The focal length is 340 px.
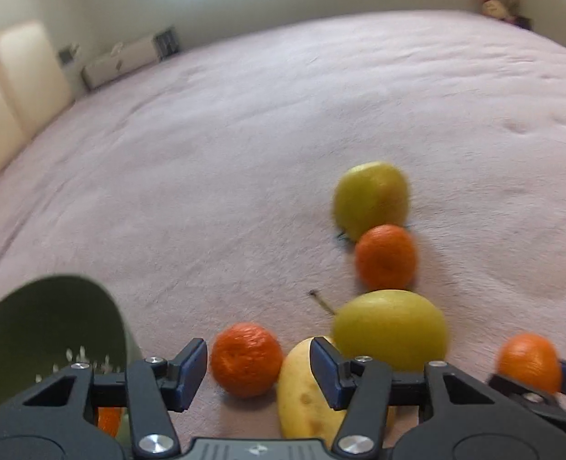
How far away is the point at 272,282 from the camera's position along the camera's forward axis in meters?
0.262

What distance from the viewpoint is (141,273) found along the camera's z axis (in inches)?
12.00

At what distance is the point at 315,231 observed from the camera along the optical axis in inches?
11.58

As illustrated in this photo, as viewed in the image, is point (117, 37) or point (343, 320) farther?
point (117, 37)

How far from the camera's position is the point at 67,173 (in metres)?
0.595

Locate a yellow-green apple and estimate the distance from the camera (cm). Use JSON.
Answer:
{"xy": [371, 200], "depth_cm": 24.8}

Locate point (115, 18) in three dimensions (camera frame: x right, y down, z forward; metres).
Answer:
(-1.023, -1.394, 1.679)

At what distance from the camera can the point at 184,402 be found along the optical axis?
9.7 cm

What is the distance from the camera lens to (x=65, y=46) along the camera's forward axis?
1.425m

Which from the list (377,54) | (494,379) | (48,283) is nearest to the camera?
(494,379)

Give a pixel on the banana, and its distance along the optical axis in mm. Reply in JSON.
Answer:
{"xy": [303, 398], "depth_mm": 164}

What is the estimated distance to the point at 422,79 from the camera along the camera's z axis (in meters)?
0.514

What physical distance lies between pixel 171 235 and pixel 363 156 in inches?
8.79

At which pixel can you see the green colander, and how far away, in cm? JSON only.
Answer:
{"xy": [28, 325], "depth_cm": 21.2}

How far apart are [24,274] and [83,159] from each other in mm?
349

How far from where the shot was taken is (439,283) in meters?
0.224

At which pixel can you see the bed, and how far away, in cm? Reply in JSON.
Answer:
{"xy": [210, 152], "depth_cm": 46.3}

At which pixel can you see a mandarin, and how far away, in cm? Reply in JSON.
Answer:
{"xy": [246, 360], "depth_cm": 18.4}

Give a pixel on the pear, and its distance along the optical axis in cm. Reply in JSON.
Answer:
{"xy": [391, 329], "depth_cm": 16.2}

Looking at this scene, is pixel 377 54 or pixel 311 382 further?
pixel 377 54

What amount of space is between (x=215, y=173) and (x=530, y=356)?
0.375 metres

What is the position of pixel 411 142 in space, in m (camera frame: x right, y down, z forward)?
(0.148, -0.102, 0.365)

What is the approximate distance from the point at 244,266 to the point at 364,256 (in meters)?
0.106
